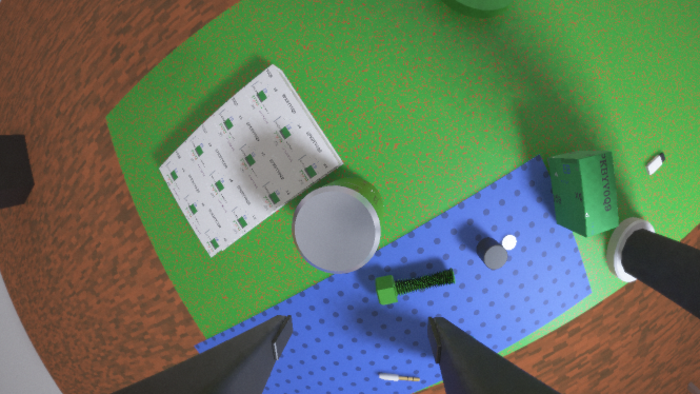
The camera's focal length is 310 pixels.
quick check: the coin left or right of the tool tip
Tell me briefly.
=> Right, that's it.
Which way in the onboard image, up or down, gets the tool pointing at the plug? Tell me briefly.
=> Down, in the camera frame.
Left of the end effector or right of it, where's the bolt? Answer in a sentence.
=> The answer is right.
How do I reposition the tool tip sideways and up or down so it's aimed at the box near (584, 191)? Answer in a sentence.
=> Shift 0.217 meters right and 0.057 meters up.
Tell me the gap between the fingertips and the can near (339, 225). Tell me briefly.
=> Around 0.115 meters, I'd say.
From the jaws, how far left or right is the roll of tape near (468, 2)? Tell me briefly.
=> From here, 0.110 meters right.
pointing at the book: required horizontal and vertical move
Answer in a sentence.
=> Shift 0.136 meters left and 0.085 meters up.
lateral/vertical alignment correction for the spot at (635, 191)
Answer in a sentence.
=> The offset is 0.368 meters right and 0.056 meters up.
